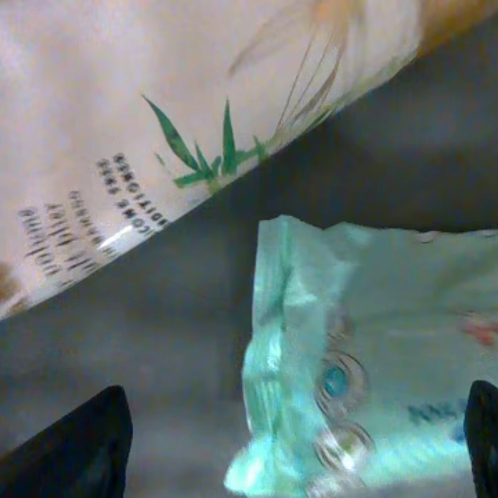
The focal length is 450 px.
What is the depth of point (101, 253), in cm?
9.1
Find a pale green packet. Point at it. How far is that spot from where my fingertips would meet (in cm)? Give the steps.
Where the fingertips would meet: pixel (296, 408), depth ≈ 9.5 cm
Pale green packet: pixel (381, 340), depth ≈ 10.7 cm
Forward = object depth - fingertip depth = 10.7 - 9.5 = 1.2 cm
Right of the fingertips ≈ 2.0 cm
Down from the fingertips ≈ -1.2 cm
Total distance = sqrt(forward^2 + right^2 + down^2) = sqrt(1.2^2 + 2.0^2 + (-1.2)^2) = 2.6 cm
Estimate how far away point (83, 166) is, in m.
0.090
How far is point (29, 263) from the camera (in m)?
0.090
